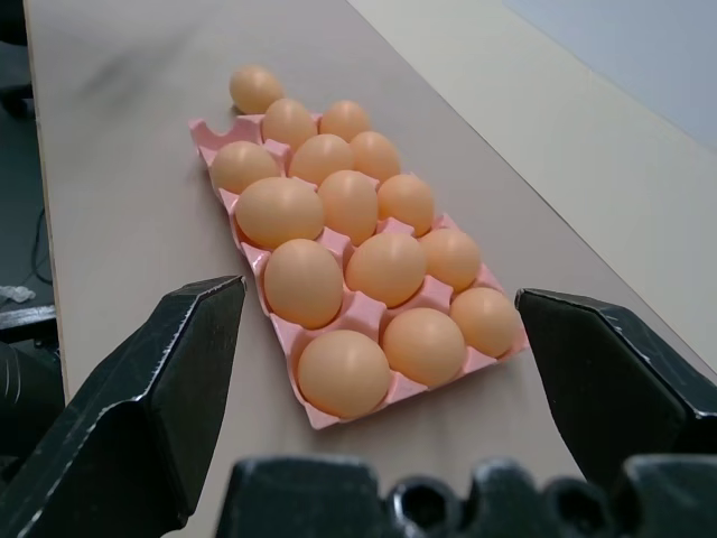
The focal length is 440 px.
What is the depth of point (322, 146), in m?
0.290
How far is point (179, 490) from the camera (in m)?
0.063
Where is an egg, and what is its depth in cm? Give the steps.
Location: (277, 210)
Edge pixels: (237, 221), (321, 201)
Apparent size = √((321 - 237)² + (221 - 201)²) = 86 px
True size ≈ 4.8 cm
Depth = focal length × true size / apparent size = 440 × 4.8 / 86 = 24.6 cm
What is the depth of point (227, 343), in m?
0.089
